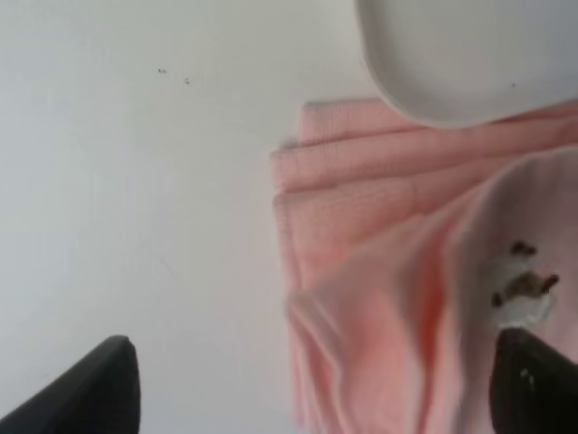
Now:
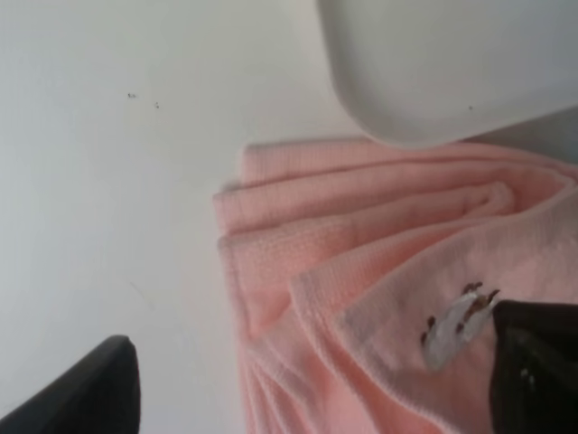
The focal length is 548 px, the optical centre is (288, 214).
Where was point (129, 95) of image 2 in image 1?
[160, 70]
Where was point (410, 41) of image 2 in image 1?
[450, 14]
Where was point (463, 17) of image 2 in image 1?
out of view
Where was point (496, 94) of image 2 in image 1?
[543, 70]
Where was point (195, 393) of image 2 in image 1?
[226, 372]
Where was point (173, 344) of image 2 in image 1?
[204, 323]
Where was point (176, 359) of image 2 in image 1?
[207, 337]
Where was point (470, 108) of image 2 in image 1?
[514, 85]
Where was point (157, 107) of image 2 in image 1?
[188, 85]
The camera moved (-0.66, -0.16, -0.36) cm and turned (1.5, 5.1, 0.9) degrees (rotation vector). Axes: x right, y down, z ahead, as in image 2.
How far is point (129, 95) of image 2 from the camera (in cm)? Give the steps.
In image 1: (160, 70)
Lens distortion: small
Corrected for the turn = (160, 70) rotated by (-1.5, -5.1, -0.9) degrees = (106, 84)
Shift in x = 106 − 129 = -23 px
Pixels from centre = 106 − 288 = -182 px
Depth = (focal length × move right − pixels from centre × move ahead) / shift = (548 × (-0.66) − (-182) × (-0.36)) / (-23) = (-361.68 − 65.52) / (-23) = -427.2 / (-23) = 18.6 cm
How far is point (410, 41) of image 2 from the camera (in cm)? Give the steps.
In image 1: (450, 14)
Lens distortion: small
Corrected for the turn = (450, 14) rotated by (-1.5, -5.1, -0.9) degrees = (394, 32)
Shift in x = 394 − 410 = -16 px
Pixels from centre = 394 − 288 = 106 px
Depth = (focal length × move right − pixels from centre × move ahead) / shift = (548 × (-0.66) − 106 × (-0.36)) / (-16) = (-361.68 − (-38.16)) / (-16) = -323.52 / (-16) = 20.2 cm
